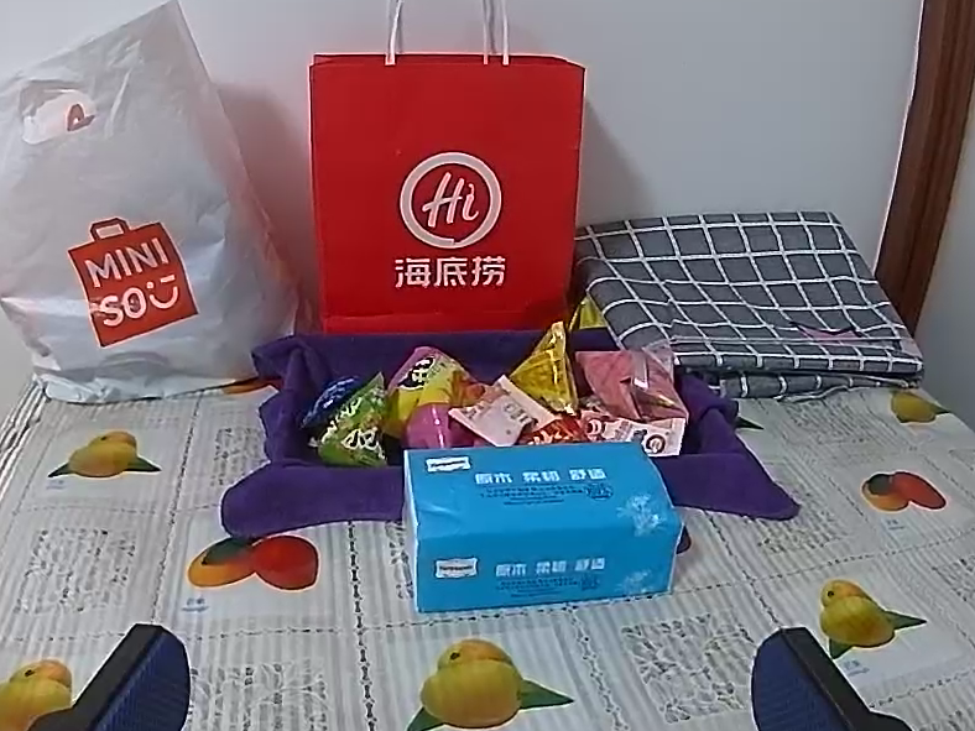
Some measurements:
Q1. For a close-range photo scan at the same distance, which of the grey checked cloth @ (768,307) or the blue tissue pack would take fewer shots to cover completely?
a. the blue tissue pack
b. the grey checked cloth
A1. a

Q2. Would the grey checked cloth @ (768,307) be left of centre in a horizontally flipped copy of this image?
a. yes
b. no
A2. a

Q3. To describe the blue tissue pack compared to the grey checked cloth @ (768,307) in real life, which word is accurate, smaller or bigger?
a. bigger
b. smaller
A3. b

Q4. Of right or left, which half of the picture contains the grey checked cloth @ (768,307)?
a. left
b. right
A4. b

